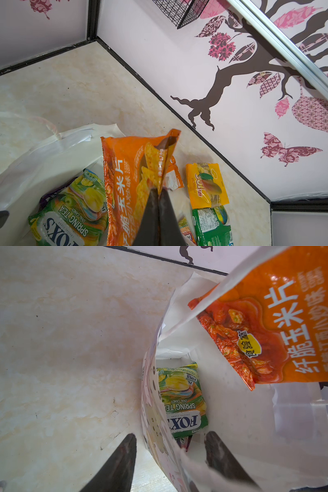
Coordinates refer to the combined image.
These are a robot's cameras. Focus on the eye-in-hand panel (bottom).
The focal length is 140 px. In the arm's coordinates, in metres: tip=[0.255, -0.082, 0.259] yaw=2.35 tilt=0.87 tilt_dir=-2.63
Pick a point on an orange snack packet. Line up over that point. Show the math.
Orange snack packet: pixel (290, 320)
Where the gripper would land: (169, 442)
Gap right in the picture ≈ 0.079 m
Gap up in the picture ≈ 0.076 m
Picture right, in the arm's axes = (cos(yaw), sin(yaw)) = (cos(2.35), sin(2.35)) = (-0.703, 0.711)
Picture up, in the arm's axes = (-sin(yaw), cos(yaw)) = (-0.711, -0.703)
Move = gap right × picture right + gap up × picture up = 0.079 × (-0.703, 0.711) + 0.076 × (-0.711, -0.703) = (-0.110, 0.003) m
New position = tip + move = (0.255, -0.082) + (-0.110, 0.003) = (0.145, -0.079) m
Length of the move = √((-0.110)² + 0.003²) = 0.110 m
Lined up already (within 0.02 m)? 0.110 ≥ 0.02, so no
